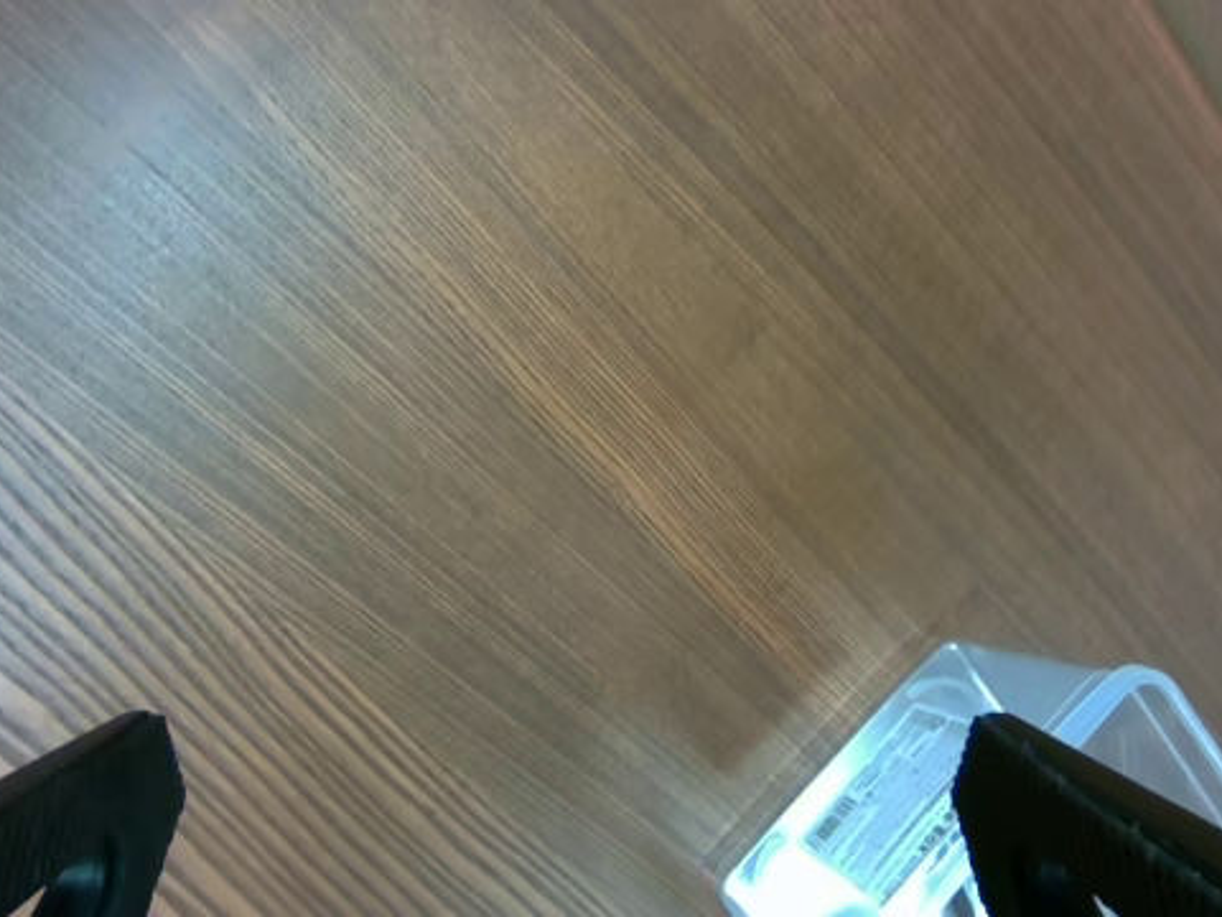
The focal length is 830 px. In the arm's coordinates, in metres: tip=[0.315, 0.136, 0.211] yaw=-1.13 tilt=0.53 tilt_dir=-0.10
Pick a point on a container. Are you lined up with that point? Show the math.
Container: at (859, 854)
Spot straight below the gripper: (396, 546)
Gap right in the picture ~ 0.166 m
Gap up in the picture ~ -0.114 m
Picture right, in the arm's axes = (cos(yaw), sin(yaw)) = (cos(-1.13), sin(-1.13)) = (0.427, -0.904)
Picture up, in the arm's axes = (-sin(yaw), cos(yaw)) = (0.904, 0.427)
Move = gap right * picture right + gap up * picture up = 0.166 * (0.427, -0.904) + (-0.114) * (0.904, 0.427) = (-0.032, -0.199) m
Goal = tip + move = (0.315, 0.136) + (-0.032, -0.199) = (0.283, -0.063) m
Distance to move = sqrt((-0.032)**2 + (-0.199)**2) = 0.202 m
Lined up (within 0.02 m)? 0.202 >= 0.02, so no
